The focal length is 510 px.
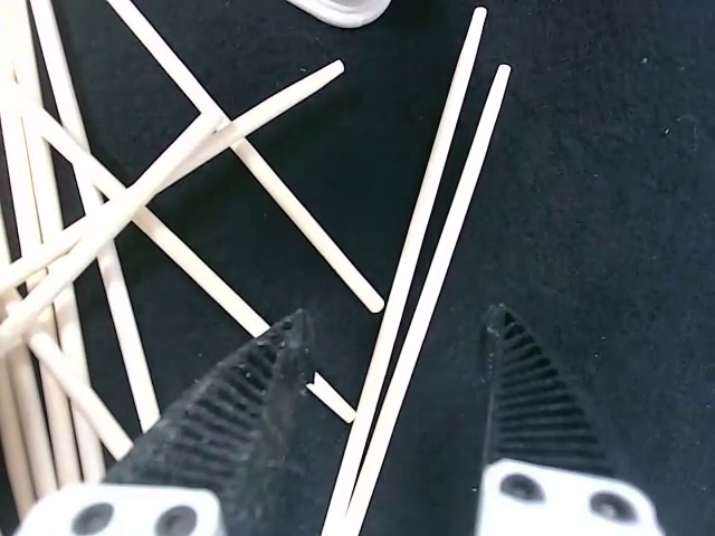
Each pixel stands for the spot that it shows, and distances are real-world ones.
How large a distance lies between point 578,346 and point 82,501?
0.530 feet

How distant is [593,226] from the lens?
187 millimetres

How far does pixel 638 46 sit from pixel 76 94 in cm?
20.4

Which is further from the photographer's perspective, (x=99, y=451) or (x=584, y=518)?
(x=99, y=451)

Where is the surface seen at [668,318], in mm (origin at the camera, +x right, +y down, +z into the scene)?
(118, 22, 189)

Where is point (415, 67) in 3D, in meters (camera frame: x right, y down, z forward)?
(0.023, -0.068, 0.180)

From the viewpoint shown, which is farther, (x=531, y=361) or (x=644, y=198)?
(x=644, y=198)

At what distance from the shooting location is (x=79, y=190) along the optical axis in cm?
15.4

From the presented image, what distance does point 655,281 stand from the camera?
19.0cm

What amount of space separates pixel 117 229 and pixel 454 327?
0.360 ft

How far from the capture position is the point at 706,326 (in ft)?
0.630

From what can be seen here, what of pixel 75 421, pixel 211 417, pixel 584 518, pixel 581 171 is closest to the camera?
pixel 584 518

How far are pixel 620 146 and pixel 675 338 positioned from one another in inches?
2.94

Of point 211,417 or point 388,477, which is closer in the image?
point 211,417

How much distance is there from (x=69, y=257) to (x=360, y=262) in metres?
0.085

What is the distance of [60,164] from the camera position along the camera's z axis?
0.506 ft

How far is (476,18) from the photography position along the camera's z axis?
0.606ft

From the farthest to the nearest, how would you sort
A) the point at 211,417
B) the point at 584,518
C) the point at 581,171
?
the point at 581,171 → the point at 211,417 → the point at 584,518

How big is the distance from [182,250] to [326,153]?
0.057m

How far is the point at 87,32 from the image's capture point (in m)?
0.161

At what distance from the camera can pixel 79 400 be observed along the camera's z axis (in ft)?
0.484

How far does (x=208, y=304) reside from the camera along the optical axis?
160 millimetres

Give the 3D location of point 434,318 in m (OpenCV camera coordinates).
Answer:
(0.028, 0.020, 0.173)
